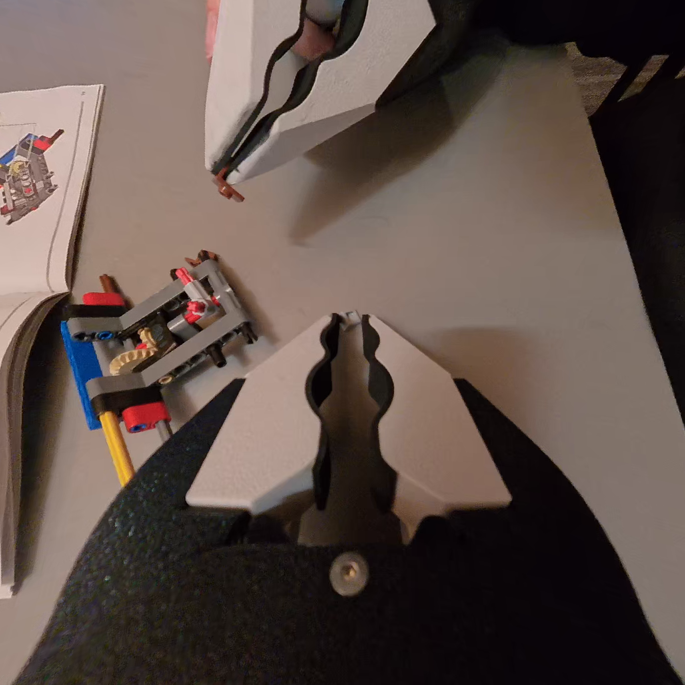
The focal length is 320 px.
### Compared to the surface at (158,485), how much farther from the lens is the surface at (5,660), in inches? Tell me briefly.
2 inches farther.

### The surface at (39,486) or the surface at (540,90): which one is farther away from the camera? Tell me briefly.
The surface at (540,90), I'd say.

### Give me the depth of the surface at (678,259). Answer in inches. Tell me briefly.
Depth: 6 inches.

### Using depth, how far is the surface at (5,660) from the surface at (554,672), in inches? Tell me briefly.
About 8 inches.

### Depth of the surface at (250,409) from the viewer, in inches? Tell me briefly.
The depth is 3 inches.

